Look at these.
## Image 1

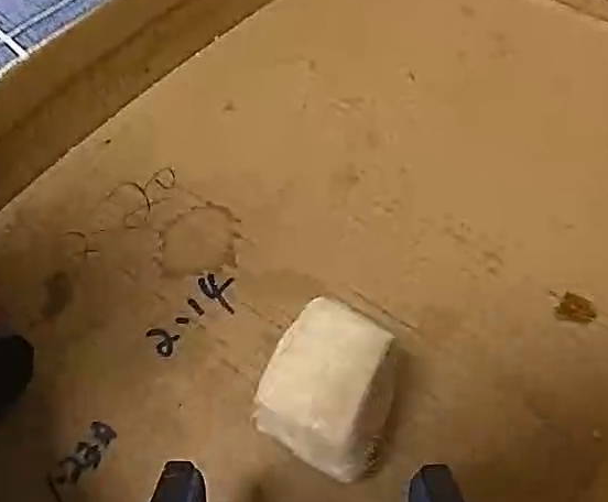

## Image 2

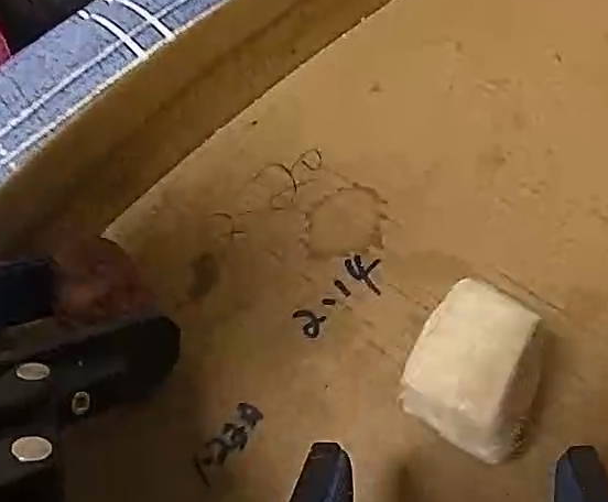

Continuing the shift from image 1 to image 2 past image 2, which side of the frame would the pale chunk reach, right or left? right
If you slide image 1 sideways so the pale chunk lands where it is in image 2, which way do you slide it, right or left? right
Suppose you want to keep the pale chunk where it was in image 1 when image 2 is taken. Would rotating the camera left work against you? yes
